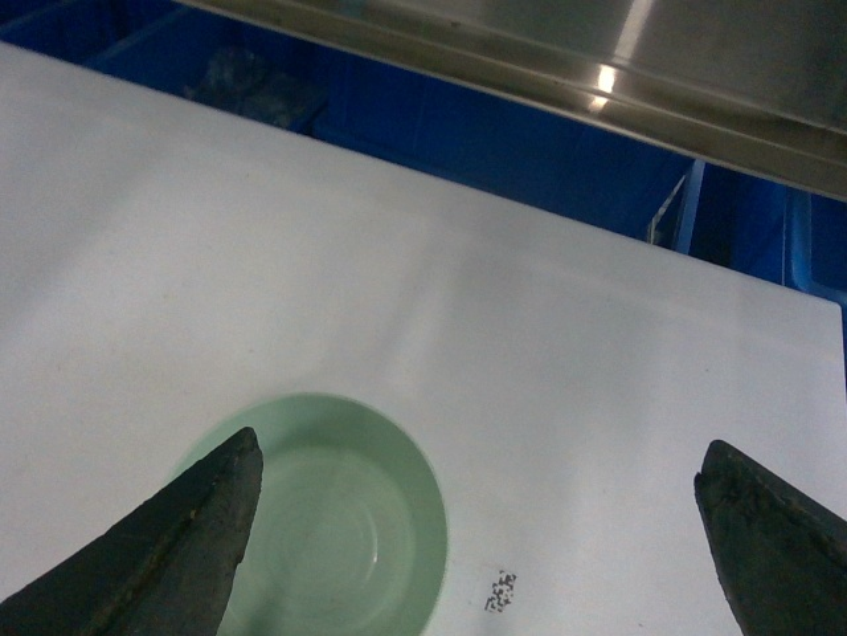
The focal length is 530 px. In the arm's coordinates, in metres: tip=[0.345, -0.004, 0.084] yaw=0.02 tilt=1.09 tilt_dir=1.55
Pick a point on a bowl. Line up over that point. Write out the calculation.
Bowl: pixel (338, 517)
Going straight down, the gripper lands at: (424, 568)
Error right in the image ≈ -0.043 m
Error up in the image ≈ 0.024 m
Image right, in the arm's axes = (cos(yaw), sin(yaw)) = (cos(0.02), sin(0.02)) = (1.000, 0.020)
Image up, in the arm's axes = (-sin(yaw), cos(yaw)) = (-0.020, 1.000)
Move = error right · image right + error up · image up = -0.043 · (1.000, 0.020) + 0.024 · (-0.020, 1.000) = (-0.043, 0.023) m
Goal = tip + move = (0.345, -0.004) + (-0.043, 0.023) = (0.302, 0.019) m
Length of the move = √((-0.043)² + 0.023²) = 0.049 m
Already lined up (within 0.02 m)? 0.049 ≥ 0.02, so no
